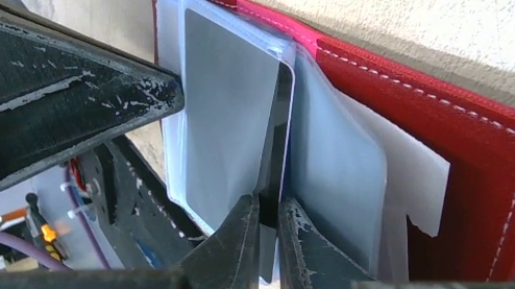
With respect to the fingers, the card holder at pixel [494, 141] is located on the right.
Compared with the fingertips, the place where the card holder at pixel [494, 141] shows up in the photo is higher.
